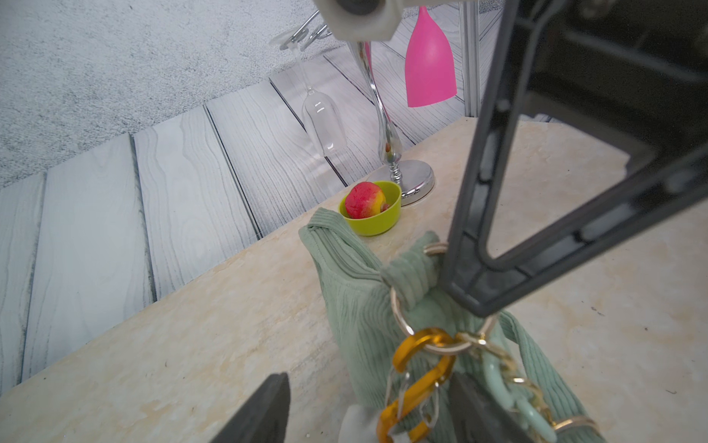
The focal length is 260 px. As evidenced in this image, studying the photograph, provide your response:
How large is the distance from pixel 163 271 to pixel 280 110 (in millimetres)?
363

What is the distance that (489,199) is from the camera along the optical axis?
6.1cm

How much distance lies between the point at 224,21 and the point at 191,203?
30.4 centimetres

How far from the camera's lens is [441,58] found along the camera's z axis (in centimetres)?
40.3

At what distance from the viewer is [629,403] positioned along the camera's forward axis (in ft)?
0.582

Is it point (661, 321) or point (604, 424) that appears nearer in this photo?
point (604, 424)

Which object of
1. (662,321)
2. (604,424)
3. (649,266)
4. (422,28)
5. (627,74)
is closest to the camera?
(627,74)

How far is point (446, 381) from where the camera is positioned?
85 mm

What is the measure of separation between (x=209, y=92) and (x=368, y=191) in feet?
1.136

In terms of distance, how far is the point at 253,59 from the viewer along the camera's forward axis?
1.645 feet

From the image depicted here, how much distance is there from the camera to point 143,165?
45.1 centimetres

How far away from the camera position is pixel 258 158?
0.534m

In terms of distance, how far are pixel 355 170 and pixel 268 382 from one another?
1.912 ft

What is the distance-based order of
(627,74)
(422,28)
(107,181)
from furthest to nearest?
1. (107,181)
2. (422,28)
3. (627,74)

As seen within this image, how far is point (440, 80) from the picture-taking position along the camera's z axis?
41.2cm

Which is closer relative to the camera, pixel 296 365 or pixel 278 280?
pixel 296 365

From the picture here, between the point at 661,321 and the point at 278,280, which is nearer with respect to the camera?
the point at 661,321

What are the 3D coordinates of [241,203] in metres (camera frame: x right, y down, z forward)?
(-0.229, -0.033, 0.533)

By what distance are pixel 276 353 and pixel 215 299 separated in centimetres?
17.5

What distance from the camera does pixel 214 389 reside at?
29.1 cm

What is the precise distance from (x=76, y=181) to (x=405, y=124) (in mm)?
653

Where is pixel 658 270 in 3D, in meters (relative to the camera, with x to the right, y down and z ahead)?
(0.307, 0.045, 0.245)

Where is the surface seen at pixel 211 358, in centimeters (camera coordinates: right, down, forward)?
(-18.3, 16.5, 32.7)
